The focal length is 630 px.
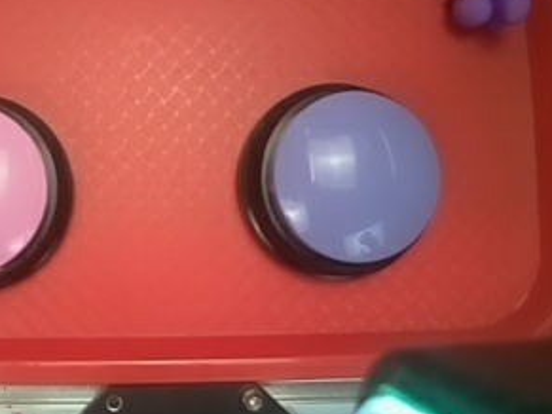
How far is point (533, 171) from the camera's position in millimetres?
332

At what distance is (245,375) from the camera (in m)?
0.276

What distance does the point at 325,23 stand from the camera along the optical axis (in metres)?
0.312

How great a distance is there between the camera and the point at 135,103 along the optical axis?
286 millimetres

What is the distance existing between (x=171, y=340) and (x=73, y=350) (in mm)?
45

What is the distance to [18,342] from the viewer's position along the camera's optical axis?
26.4cm

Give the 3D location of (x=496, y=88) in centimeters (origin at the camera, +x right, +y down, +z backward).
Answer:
(10.7, -5.8, -33.0)

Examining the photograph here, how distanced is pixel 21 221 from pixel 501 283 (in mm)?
227

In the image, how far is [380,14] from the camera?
319 mm

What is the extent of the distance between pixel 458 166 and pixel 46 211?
0.196 metres

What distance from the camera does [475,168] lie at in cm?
32.4

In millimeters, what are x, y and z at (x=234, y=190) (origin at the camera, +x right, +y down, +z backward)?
(-18, -8, -294)

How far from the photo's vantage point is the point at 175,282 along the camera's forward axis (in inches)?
11.20

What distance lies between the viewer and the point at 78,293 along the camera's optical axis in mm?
274

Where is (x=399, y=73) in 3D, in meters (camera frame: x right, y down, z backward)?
(0.059, -0.064, -0.318)

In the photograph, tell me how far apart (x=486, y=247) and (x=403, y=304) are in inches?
1.96

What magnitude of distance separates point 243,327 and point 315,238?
0.187 ft

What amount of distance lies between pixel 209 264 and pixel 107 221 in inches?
2.01
